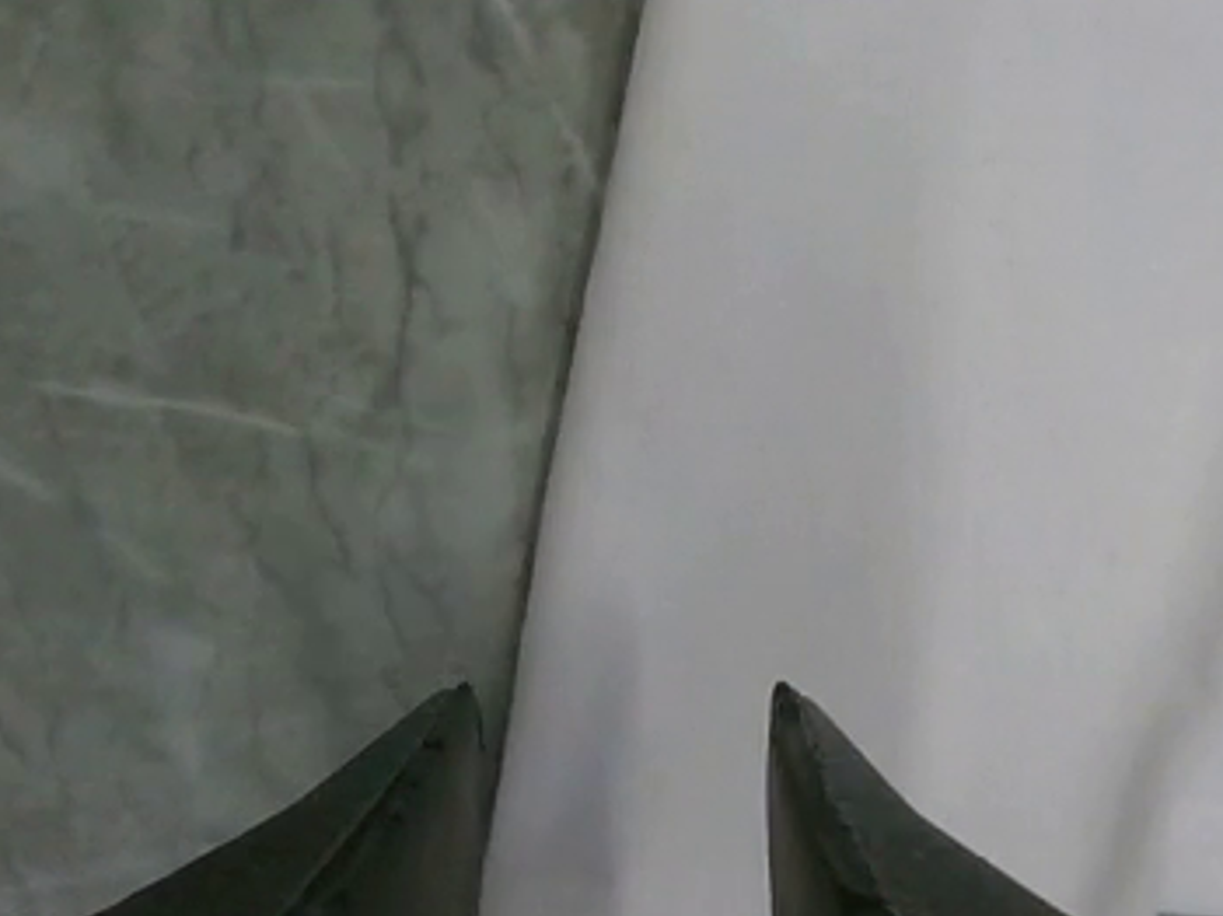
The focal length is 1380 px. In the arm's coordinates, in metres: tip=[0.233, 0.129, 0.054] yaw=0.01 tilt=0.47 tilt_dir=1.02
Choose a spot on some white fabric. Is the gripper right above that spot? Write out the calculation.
White fabric: at (1186, 159)
Going straight down, the gripper lands at: (544, 543)
Offset right in the image ≈ 0.087 m
Offset up in the image ≈ 0.048 m
Image right, in the arm's axes = (cos(yaw), sin(yaw)) = (cos(0.01), sin(0.01)) = (1.000, 0.010)
Image up, in the arm's axes = (-sin(yaw), cos(yaw)) = (-0.010, 1.000)
Move = offset right × image right + offset up × image up = 0.087 × (1.000, 0.010) + 0.048 × (-0.010, 1.000) = (0.087, 0.049) m
Goal = tip + move = (0.233, 0.129) + (0.087, 0.049) = (0.320, 0.178) m
Distance to move = √(0.087² + 0.049²) = 0.100 m
Lined up (within 0.02 m)? 0.100 ≥ 0.02, so no
